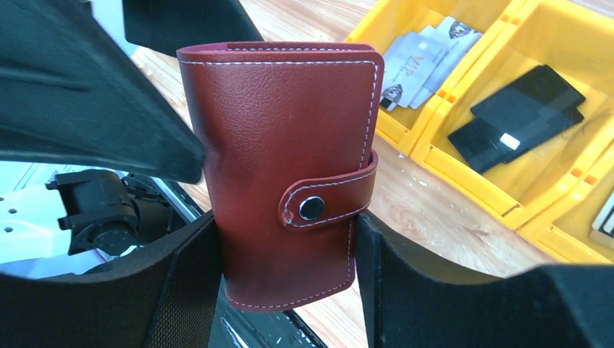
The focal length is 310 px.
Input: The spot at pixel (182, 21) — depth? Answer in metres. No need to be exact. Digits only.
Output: 0.15
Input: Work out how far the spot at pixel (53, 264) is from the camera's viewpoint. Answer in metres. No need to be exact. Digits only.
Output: 0.48
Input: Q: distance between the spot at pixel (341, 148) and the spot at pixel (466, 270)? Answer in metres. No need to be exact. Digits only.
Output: 0.05
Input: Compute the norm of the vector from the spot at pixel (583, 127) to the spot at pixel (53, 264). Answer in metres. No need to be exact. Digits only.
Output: 0.69
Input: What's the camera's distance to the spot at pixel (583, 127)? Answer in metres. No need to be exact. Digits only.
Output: 0.28
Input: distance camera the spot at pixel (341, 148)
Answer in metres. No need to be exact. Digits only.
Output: 0.11
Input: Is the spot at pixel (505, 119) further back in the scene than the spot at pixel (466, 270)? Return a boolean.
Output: True
